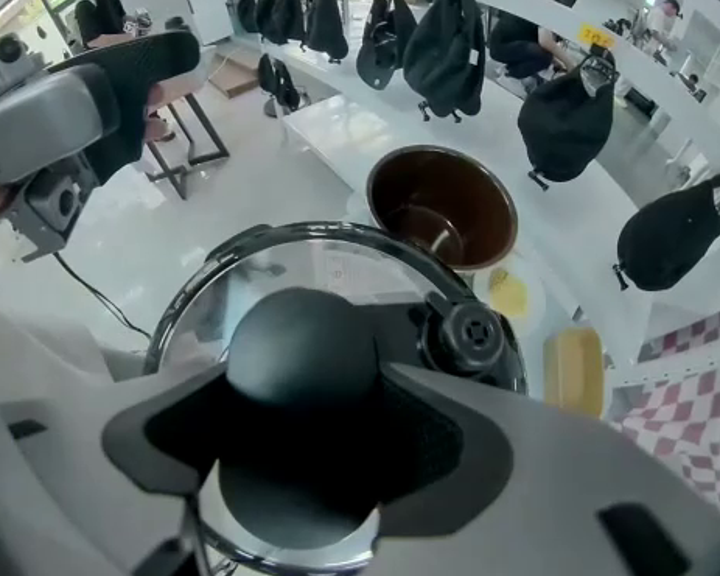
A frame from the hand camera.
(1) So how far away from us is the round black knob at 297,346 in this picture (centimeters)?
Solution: 9.7 centimeters
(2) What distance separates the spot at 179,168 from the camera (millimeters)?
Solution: 1160 millimeters
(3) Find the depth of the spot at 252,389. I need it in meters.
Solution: 0.090 meters
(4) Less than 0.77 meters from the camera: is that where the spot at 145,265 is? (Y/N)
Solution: N
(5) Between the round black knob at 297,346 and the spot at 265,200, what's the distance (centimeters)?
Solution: 134.9 centimeters
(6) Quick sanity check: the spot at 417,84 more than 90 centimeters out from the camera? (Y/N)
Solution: N
